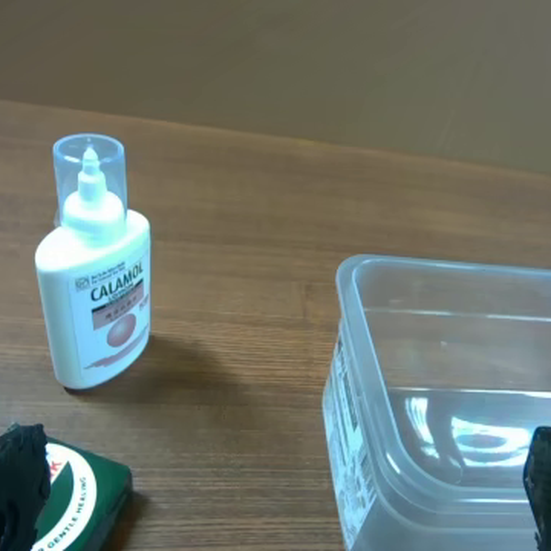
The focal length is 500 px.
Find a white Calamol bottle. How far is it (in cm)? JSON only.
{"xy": [94, 253], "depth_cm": 22.9}
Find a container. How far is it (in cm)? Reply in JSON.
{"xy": [484, 351], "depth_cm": 30.0}
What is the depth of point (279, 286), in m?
0.380
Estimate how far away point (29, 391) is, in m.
0.275
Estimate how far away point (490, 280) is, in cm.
26.3
